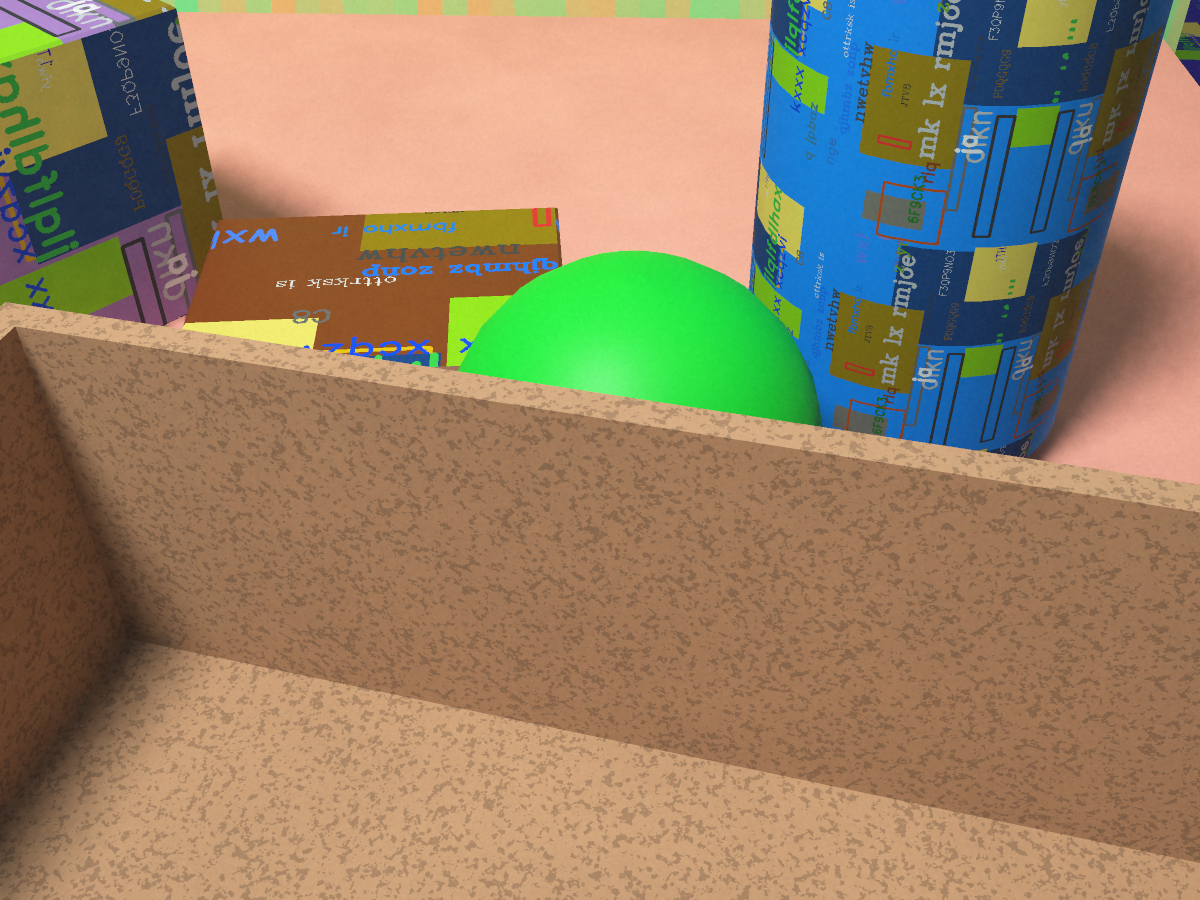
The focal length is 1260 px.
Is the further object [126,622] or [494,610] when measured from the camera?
[126,622]

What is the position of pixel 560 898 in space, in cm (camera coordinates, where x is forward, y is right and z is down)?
(20.0, -0.6, 7.1)

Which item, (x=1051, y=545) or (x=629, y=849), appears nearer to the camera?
(x=1051, y=545)

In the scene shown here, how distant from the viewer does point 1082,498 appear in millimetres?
165

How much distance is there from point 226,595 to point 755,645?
95mm

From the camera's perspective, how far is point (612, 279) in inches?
8.47

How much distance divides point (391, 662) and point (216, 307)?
106 mm

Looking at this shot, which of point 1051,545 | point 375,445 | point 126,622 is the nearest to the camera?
point 1051,545

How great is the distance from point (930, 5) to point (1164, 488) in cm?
9.2

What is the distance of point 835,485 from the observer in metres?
0.175

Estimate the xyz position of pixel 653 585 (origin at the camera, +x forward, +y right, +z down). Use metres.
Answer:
(0.196, 0.008, 0.021)

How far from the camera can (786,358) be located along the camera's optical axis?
0.218 meters

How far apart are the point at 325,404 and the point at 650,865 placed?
0.296ft

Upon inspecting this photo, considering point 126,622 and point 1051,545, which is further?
point 126,622

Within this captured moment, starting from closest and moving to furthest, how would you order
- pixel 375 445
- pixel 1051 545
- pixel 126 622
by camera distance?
pixel 1051 545 → pixel 375 445 → pixel 126 622

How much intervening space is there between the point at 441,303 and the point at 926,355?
109 mm

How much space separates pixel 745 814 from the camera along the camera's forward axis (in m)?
0.212

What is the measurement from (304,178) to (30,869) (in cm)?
24.5

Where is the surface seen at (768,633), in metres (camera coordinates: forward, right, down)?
(0.196, 0.026, 0.029)

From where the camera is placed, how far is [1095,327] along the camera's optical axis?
329 millimetres

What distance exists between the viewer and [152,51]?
0.296 m

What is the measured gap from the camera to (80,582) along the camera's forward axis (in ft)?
0.737

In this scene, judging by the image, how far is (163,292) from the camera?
327 millimetres
